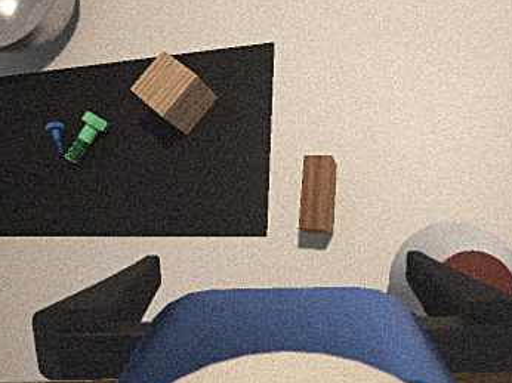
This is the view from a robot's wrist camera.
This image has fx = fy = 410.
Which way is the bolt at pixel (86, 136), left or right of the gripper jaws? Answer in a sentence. Relative to my fingers, the bolt at pixel (86, 136) is on my left.
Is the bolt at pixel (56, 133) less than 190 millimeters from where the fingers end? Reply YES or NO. NO
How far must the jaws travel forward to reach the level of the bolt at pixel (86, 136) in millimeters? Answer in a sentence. Counting only the direction the gripper points, the bolt at pixel (86, 136) is ahead of the jaw tips by 290 millimeters.
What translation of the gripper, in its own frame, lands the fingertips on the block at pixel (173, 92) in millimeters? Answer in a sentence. To land the fingertips on the block at pixel (173, 92), translate the gripper 104 millimeters left, 69 millimeters up and 241 millimeters forward.
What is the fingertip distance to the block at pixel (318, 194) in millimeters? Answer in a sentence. From the end effector fingertips to the block at pixel (318, 194) it is 183 millimeters.
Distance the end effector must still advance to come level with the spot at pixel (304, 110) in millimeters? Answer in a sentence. To be level with the spot at pixel (304, 110), the gripper must still advance 255 millimeters.
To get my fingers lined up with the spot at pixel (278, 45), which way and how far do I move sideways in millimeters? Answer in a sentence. The left/right gap between the gripper fingers and the spot at pixel (278, 45) measures 3 millimeters left.
